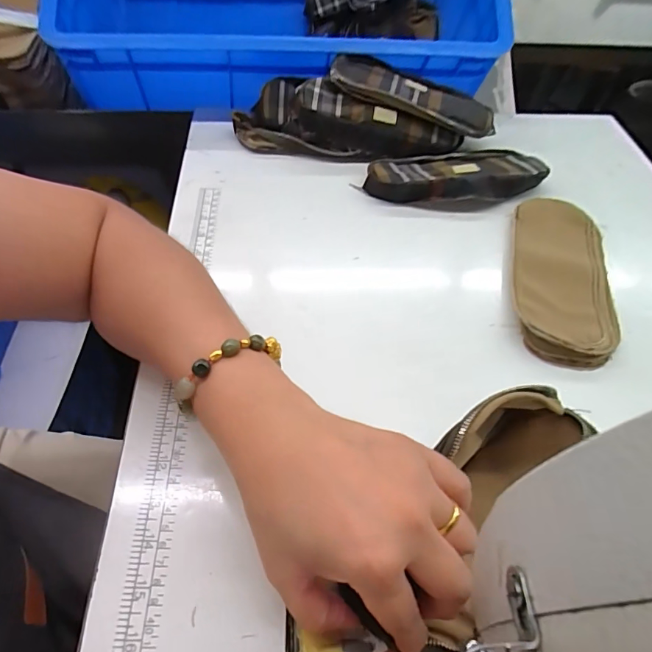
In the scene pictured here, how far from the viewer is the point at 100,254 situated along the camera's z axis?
0.273 meters

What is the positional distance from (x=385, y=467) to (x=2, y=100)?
2.069 feet

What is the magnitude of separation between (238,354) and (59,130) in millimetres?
518

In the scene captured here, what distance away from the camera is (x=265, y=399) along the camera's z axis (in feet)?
0.702

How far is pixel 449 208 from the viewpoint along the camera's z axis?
465 millimetres

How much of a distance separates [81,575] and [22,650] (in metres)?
0.061

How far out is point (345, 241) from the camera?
1.474ft

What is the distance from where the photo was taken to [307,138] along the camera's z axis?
1.631ft

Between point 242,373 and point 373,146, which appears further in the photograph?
point 373,146

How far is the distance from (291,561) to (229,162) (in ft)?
1.396

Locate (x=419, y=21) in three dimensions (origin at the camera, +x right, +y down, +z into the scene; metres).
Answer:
(0.125, -0.428, 0.688)

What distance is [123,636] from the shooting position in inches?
7.79

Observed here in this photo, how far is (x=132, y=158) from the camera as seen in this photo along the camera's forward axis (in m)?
0.598

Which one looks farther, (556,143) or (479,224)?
(556,143)

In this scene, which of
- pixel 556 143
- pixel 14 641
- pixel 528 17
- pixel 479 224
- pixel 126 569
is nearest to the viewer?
pixel 126 569

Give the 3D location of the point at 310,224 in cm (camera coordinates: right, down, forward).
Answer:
(-1.8, -9.9, 44.0)

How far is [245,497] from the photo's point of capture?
0.195 m

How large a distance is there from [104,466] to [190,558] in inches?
7.86

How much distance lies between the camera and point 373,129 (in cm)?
49.7

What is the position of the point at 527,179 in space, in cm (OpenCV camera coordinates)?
(19.9, -14.4, 48.3)

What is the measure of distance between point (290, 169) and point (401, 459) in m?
0.380

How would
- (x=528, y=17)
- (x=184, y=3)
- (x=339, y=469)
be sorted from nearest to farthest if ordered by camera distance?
(x=339, y=469), (x=184, y=3), (x=528, y=17)

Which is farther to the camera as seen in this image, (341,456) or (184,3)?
(184,3)
